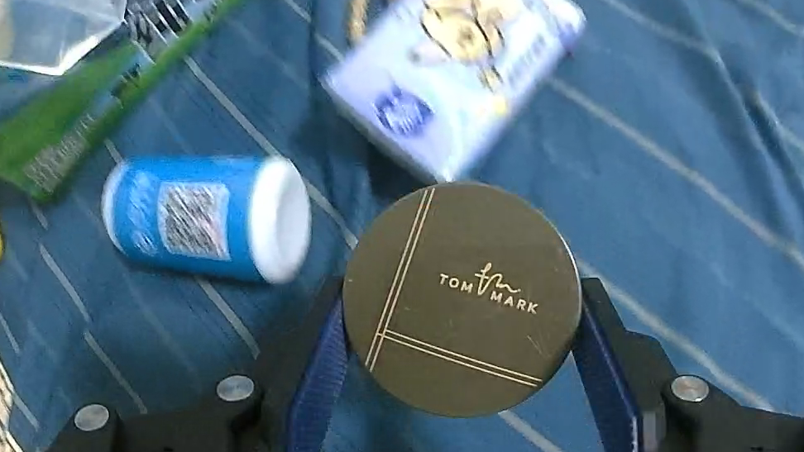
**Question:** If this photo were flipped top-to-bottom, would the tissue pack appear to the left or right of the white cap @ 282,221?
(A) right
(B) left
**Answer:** A

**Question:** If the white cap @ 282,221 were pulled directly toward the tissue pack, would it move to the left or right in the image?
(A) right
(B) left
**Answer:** A

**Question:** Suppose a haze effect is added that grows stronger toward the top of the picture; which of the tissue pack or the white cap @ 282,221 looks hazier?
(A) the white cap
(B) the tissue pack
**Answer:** B

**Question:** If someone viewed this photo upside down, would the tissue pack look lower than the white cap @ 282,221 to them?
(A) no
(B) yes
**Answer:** B

